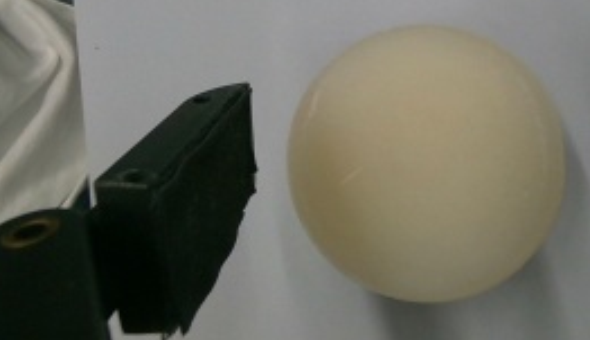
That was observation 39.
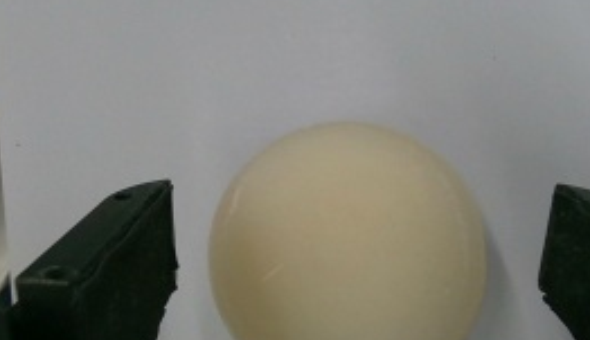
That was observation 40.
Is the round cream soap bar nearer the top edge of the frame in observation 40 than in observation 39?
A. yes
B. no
B. no
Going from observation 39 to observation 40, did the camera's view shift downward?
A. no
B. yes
A. no
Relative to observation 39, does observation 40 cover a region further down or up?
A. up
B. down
A. up
